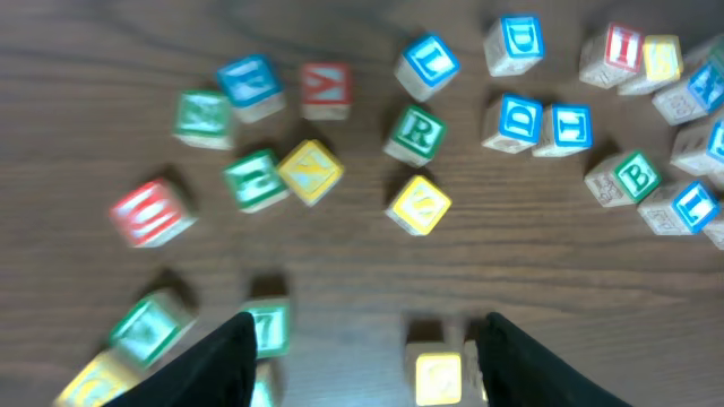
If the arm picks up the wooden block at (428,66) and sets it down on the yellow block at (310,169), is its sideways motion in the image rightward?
no
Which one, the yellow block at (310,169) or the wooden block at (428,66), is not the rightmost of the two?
the yellow block
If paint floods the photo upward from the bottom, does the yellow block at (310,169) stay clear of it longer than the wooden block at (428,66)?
no
